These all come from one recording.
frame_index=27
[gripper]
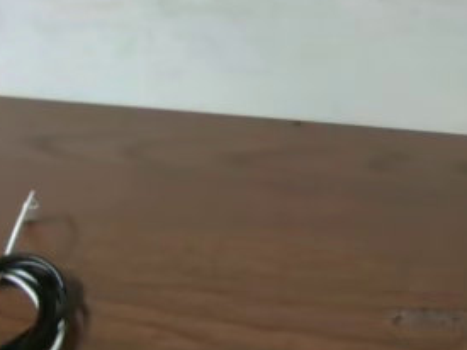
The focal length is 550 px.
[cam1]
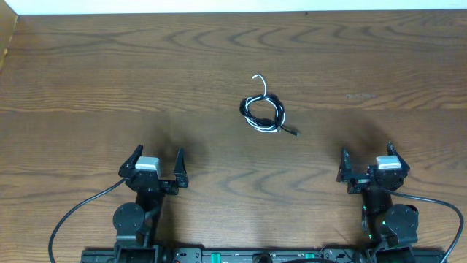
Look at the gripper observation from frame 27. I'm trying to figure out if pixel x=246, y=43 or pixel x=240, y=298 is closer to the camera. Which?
pixel x=240, y=298
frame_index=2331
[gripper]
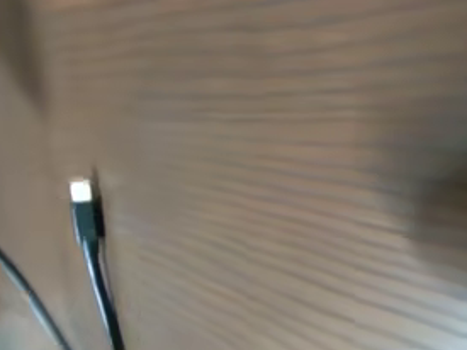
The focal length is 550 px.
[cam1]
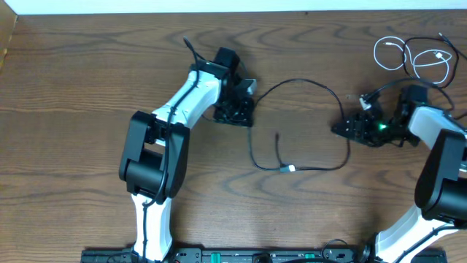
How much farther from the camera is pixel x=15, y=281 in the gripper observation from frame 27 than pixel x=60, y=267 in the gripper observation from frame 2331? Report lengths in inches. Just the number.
2.6
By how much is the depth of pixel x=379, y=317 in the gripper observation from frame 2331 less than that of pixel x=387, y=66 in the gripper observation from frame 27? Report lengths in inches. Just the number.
17.7
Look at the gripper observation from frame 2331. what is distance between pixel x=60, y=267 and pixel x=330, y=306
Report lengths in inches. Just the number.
8.1
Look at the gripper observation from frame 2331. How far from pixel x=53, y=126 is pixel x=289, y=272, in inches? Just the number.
6.4
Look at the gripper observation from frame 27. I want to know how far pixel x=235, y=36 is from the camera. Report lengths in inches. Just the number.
23.5
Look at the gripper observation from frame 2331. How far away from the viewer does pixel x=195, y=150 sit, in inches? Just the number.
6.8
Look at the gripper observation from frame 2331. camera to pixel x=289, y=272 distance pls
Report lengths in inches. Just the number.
5.7
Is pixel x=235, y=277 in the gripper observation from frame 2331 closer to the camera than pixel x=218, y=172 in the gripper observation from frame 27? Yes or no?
Yes
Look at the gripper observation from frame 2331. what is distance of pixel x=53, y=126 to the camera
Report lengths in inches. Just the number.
10.6
